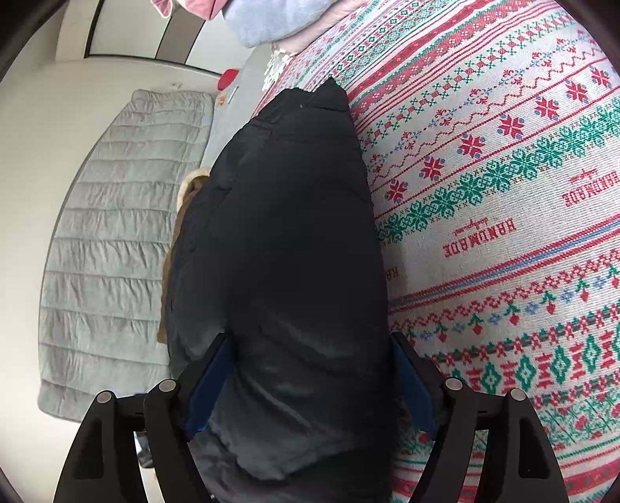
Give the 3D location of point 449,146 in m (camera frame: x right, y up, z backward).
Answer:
(0.077, 0.060, -0.112)

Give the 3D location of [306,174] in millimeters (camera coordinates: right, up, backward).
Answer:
(-2, 43, -133)

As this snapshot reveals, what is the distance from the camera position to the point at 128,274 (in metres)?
0.678

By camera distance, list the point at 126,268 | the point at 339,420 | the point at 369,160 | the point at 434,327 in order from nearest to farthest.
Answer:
the point at 339,420 → the point at 434,327 → the point at 369,160 → the point at 126,268

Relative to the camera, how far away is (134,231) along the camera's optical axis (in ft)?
2.427

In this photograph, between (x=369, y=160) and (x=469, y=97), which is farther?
(x=369, y=160)

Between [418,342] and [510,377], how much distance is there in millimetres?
54

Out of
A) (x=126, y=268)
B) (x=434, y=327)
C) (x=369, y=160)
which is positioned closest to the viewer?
(x=434, y=327)

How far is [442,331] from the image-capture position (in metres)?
0.103

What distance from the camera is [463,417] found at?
49 millimetres

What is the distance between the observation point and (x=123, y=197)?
75.9cm

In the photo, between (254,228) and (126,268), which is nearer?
(254,228)

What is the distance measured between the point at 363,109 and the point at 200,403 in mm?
220

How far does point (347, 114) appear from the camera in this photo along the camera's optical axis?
156 mm

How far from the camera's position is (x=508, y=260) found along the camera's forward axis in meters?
0.081

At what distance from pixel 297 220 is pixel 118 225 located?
933 millimetres

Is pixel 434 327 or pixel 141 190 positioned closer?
pixel 434 327

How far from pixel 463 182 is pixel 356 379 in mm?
108

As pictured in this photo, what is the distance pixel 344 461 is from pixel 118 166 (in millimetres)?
1209

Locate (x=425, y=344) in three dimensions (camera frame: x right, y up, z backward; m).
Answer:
(0.059, -0.047, -0.109)

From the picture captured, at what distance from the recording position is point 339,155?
139 mm

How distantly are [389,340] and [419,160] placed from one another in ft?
0.337

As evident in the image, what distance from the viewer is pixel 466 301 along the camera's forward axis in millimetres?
96
